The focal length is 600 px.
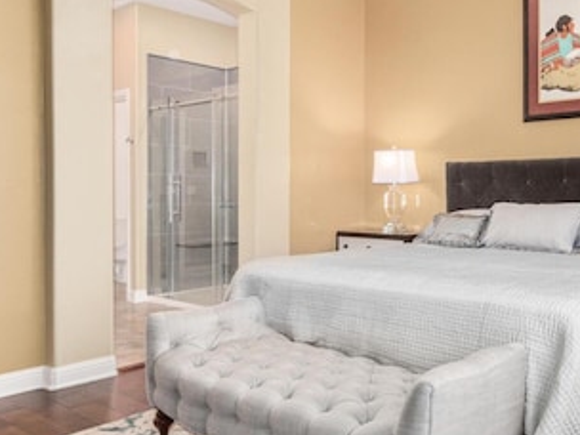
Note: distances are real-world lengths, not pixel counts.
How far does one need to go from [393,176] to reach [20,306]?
2503 millimetres

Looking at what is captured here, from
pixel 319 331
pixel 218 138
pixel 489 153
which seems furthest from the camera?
pixel 218 138

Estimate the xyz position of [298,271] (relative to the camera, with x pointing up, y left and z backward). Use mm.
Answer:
(-234, -52, -2664)

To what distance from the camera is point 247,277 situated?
281cm

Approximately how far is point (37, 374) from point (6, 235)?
0.76 metres

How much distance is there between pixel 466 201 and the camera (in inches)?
166

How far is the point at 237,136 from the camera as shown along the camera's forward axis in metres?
4.76

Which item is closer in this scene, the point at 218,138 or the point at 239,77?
the point at 239,77

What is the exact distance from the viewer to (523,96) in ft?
13.1

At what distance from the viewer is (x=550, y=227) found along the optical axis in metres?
3.17

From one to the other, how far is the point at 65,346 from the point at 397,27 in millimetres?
3359

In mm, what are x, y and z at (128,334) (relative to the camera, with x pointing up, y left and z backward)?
(-813, 1085, -4534)

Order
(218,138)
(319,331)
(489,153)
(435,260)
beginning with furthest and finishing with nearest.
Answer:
(218,138) > (489,153) > (435,260) > (319,331)

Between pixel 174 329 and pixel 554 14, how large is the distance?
315 centimetres

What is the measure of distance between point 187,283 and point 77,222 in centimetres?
224

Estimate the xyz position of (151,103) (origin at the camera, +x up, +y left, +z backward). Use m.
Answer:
(1.07, 1.25, -5.91)

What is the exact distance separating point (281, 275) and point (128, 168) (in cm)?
377

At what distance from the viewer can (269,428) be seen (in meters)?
1.82

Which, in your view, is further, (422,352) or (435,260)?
(435,260)

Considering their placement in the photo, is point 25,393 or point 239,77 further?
point 239,77

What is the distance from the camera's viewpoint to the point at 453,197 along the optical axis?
4.33 m

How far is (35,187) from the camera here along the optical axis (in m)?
3.52

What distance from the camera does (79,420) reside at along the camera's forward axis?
2.97 meters
